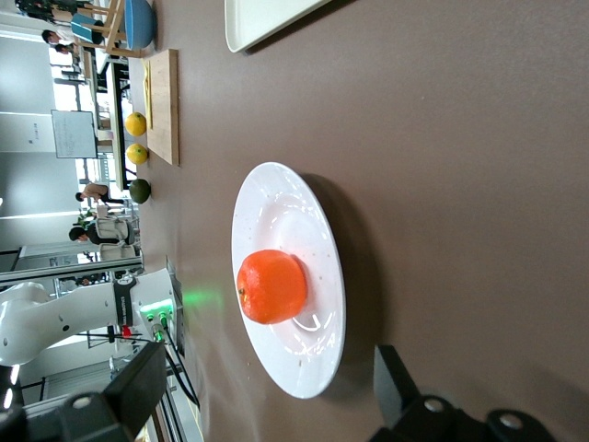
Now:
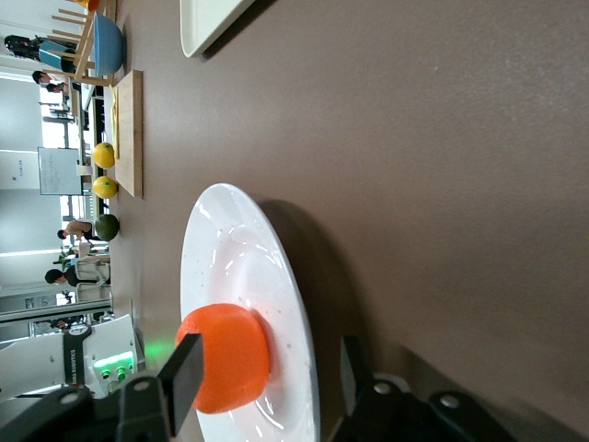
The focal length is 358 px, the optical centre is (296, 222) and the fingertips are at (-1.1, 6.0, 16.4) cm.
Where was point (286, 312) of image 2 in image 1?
[319, 255]
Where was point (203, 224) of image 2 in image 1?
[253, 191]
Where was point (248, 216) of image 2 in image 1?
[293, 186]
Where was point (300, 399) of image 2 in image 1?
[329, 314]
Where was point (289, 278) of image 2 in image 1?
[326, 230]
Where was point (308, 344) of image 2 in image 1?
[338, 275]
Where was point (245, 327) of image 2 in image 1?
[288, 265]
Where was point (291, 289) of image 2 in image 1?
[326, 238]
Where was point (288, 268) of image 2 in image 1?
[326, 223]
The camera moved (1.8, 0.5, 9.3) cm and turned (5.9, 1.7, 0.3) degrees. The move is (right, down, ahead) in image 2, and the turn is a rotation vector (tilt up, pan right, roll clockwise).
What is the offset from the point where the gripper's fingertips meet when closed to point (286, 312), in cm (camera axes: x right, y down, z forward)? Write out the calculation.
In image 1: (319, 255)
Lens distortion: small
With the camera's turn undone = (319, 255) rotated by (-5.9, -1.7, -0.3) degrees = (309, 292)
Parallax in x = 309 − 286 = 23 px
Pixels from centre = 309 − 296 = 13 px
Depth = (focal length × move right − pixels from centre × move ahead) ÷ parallax = (358 × 1.8 − 13 × 9.3) ÷ 23 = (644.4 − 120.9) ÷ 23 = 523.5 ÷ 23 = 22.8 cm
Right of the camera = (x − centre x) × depth ÷ focal length = (286 − 296) × 22.8 ÷ 358 = -0.6 cm
Down from the camera = (y − centre y) × depth ÷ focal length = (312 − 222) × 22.8 ÷ 358 = 5.7 cm
Offset = (right, down, depth) − fingertips = (-0.6, 5.7, 22.8) − (-1.1, 6.0, 16.4) = (0.5, -0.3, 6.4) cm
Would the fingertips close on that exact spot? no
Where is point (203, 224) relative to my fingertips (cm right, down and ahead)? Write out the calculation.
In image 1: (253, 191)
Lens distortion: small
With the camera's turn undone = (253, 191) rotated by (-5.9, -1.7, -0.3) degrees = (242, 228)
Parallax in x = 242 − 203 = 39 px
Pixels from centre = 242 − 296 = -54 px
Depth = (focal length × move right − pixels from centre × move ahead) ÷ parallax = (358 × 1.8 − (-54) × 9.3) ÷ 39 = (644.4 − (-502.2)) ÷ 39 = 1146.6 ÷ 39 = 29.4 cm
Right of the camera = (x − centre x) × depth ÷ focal length = (203 − 296) × 29.4 ÷ 358 = -7.6 cm
Down from the camera = (y − centre y) × depth ÷ focal length = (224 − 222) × 29.4 ÷ 358 = 0.2 cm
Offset = (right, down, depth) − fingertips = (-7.6, 0.2, 29.4) − (-1.1, 6.0, 16.4) = (-6.5, -5.8, 13.0) cm
Would the fingertips close on that exact spot? no
